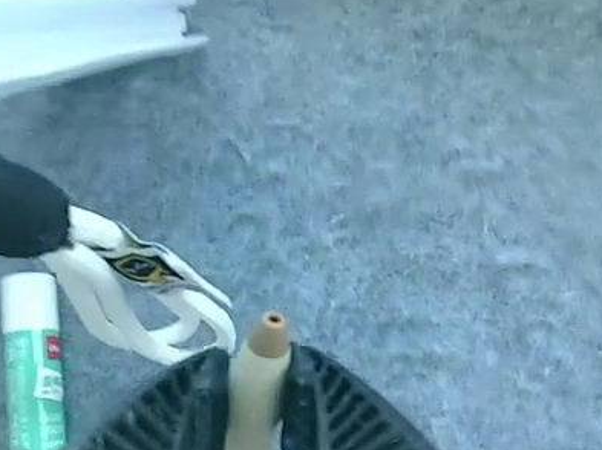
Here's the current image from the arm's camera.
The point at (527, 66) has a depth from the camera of 25.5 cm.
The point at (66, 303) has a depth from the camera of 27.2 cm.
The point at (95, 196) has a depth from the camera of 28.2 cm.
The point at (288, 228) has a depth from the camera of 25.9 cm.
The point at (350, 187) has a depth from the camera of 25.8 cm.
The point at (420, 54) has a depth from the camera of 26.5 cm.
